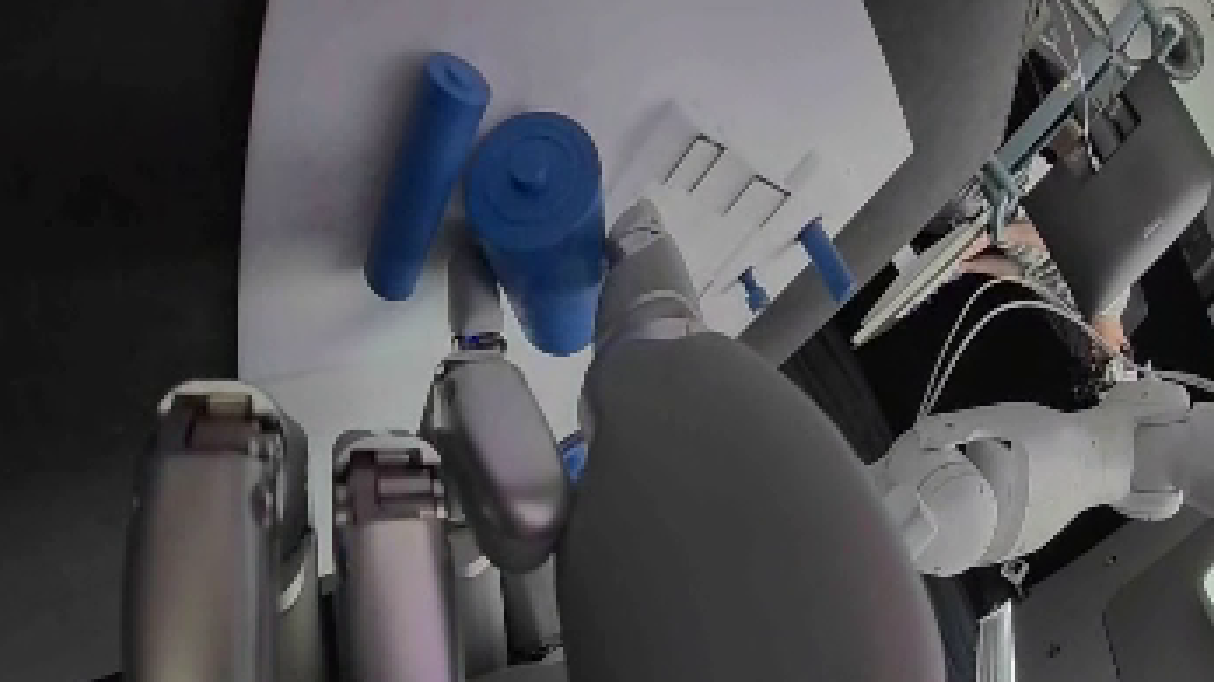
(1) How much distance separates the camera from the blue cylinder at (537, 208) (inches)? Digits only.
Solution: 4.0
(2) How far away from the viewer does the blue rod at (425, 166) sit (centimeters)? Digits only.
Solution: 8.7
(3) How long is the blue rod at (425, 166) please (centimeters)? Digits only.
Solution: 4.7
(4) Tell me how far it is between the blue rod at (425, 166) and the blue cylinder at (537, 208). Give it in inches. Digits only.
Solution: 1.0
